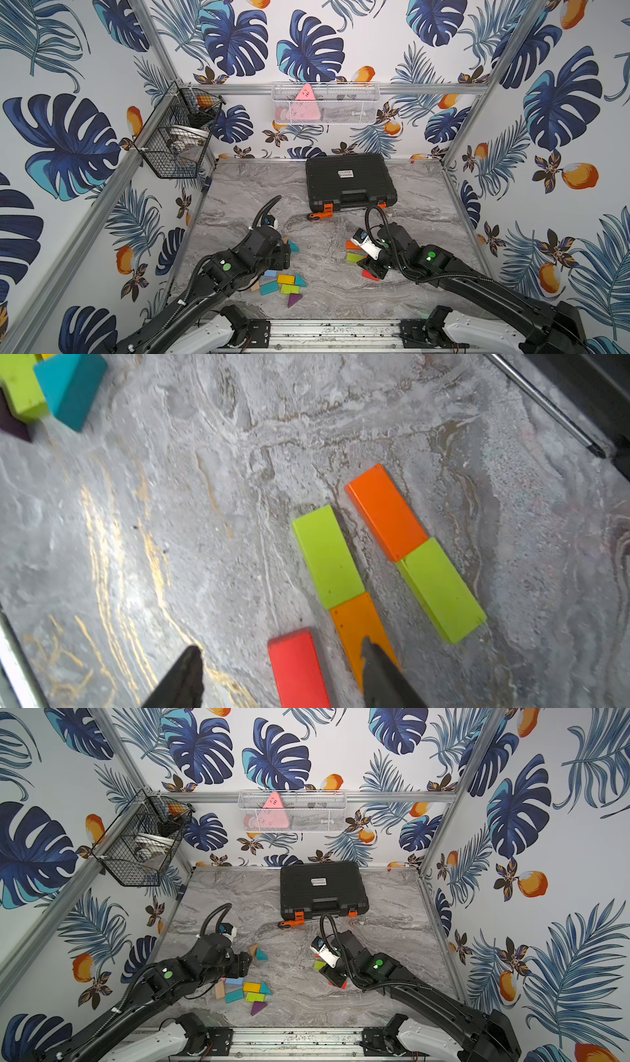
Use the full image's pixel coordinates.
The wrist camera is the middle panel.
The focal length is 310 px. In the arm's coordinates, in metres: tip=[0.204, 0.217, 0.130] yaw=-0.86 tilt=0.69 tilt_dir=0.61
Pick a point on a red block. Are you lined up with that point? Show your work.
Red block: at (301, 688)
Going straight down, the gripper lands at: (271, 606)
Error right in the image ≈ 0.019 m
Error up in the image ≈ -0.044 m
Image right, in the arm's axes = (cos(yaw), sin(yaw)) = (cos(-0.86), sin(-0.86)) = (0.652, -0.758)
Image up, in the arm's axes = (-sin(yaw), cos(yaw)) = (0.758, 0.652)
Move = error right × image right + error up × image up = 0.019 × (0.652, -0.758) + (-0.044) × (0.758, 0.652) = (-0.021, -0.043) m
New position = tip + move = (0.204, 0.217) + (-0.021, -0.043) = (0.183, 0.174) m
Distance to move = √((-0.021)² + (-0.043)²) = 0.048 m
Lined up (within 0.02 m)? 0.048 ≥ 0.02, so no
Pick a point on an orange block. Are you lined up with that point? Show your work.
Orange block: at (386, 511)
Going straight down, the gripper lands at: (271, 606)
Error right in the image ≈ 0.079 m
Error up in the image ≈ 0.061 m
Image right, in the arm's axes = (cos(yaw), sin(yaw)) = (cos(-0.86), sin(-0.86)) = (0.652, -0.758)
Image up, in the arm's axes = (-sin(yaw), cos(yaw)) = (0.758, 0.652)
Move = error right × image right + error up × image up = 0.079 × (0.652, -0.758) + 0.061 × (0.758, 0.652) = (0.098, -0.020) m
New position = tip + move = (0.204, 0.217) + (0.098, -0.020) = (0.302, 0.197) m
Distance to move = √(0.098² + (-0.020)²) = 0.100 m
Lined up (within 0.02 m)? 0.100 ≥ 0.02, so no
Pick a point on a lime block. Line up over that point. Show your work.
Lime block: at (441, 591)
Going straight down, the gripper lands at: (271, 606)
Error right in the image ≈ 0.113 m
Error up in the image ≈ 0.011 m
Image right, in the arm's axes = (cos(yaw), sin(yaw)) = (cos(-0.86), sin(-0.86)) = (0.652, -0.758)
Image up, in the arm's axes = (-sin(yaw), cos(yaw)) = (0.758, 0.652)
Move = error right × image right + error up × image up = 0.113 × (0.652, -0.758) + 0.011 × (0.758, 0.652) = (0.082, -0.078) m
New position = tip + move = (0.204, 0.217) + (0.082, -0.078) = (0.286, 0.139) m
Distance to move = √(0.082² + (-0.078)²) = 0.113 m
Lined up before the move (within 0.02 m)? 0.113 ≥ 0.02, so no
